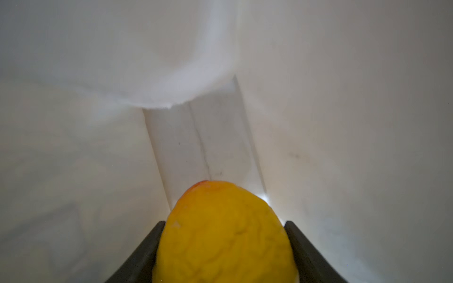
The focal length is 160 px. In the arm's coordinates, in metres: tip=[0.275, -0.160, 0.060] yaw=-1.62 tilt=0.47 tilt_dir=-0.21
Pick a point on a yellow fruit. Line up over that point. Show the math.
Yellow fruit: pixel (220, 244)
Spot straight below the gripper: (218, 200)
Error right in the picture ≈ -0.004 m
Error up in the picture ≈ 0.013 m, ignoring height (the point only appears below the landing spot because of the viewpoint)
Picture right, in the arm's axes = (cos(yaw), sin(yaw)) = (cos(-1.62), sin(-1.62)) = (-0.049, -0.999)
Picture up, in the arm's axes = (-sin(yaw), cos(yaw)) = (0.999, -0.049)
Move = error right * picture right + error up * picture up = -0.004 * (-0.049, -0.999) + 0.013 * (0.999, -0.049) = (0.013, 0.003) m
Target = tip + move = (0.275, -0.160) + (0.013, 0.003) = (0.288, -0.157) m
Length of the move = sqrt(0.013^2 + 0.003^2) = 0.013 m
Lined up already (within 0.02 m)? 0.013 < 0.02, so yes
